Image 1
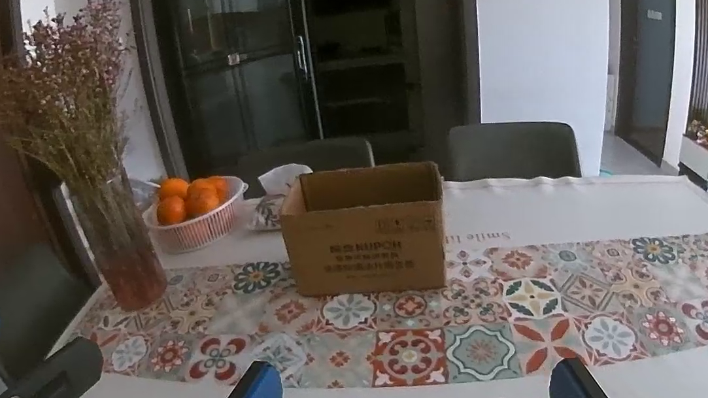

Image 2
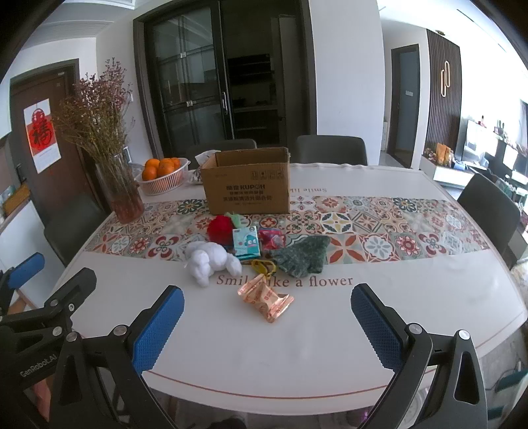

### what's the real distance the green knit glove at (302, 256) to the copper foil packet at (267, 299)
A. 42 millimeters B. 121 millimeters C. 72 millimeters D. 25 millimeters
B.

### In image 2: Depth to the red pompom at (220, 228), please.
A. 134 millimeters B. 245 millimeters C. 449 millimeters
C.

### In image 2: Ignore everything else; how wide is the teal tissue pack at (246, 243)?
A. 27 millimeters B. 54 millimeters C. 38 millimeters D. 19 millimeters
B.

